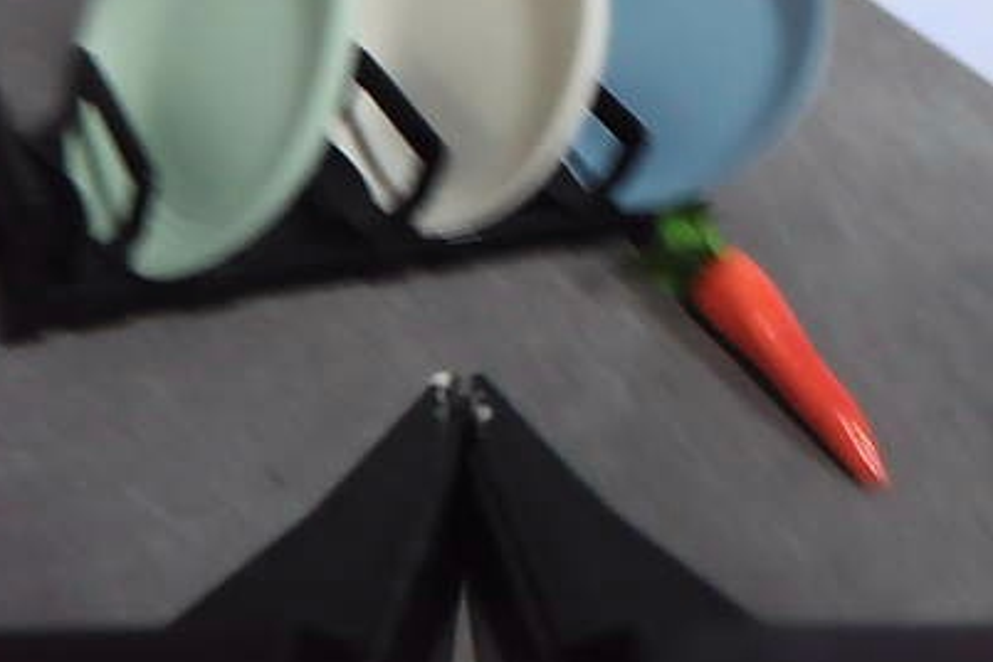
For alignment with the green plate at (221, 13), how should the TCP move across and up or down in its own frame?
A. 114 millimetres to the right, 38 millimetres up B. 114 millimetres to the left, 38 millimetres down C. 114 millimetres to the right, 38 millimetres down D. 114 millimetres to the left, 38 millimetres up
B
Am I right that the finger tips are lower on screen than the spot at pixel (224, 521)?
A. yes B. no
B
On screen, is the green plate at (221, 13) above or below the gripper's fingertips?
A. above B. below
A
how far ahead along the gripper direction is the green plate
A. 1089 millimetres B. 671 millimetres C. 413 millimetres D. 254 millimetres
C
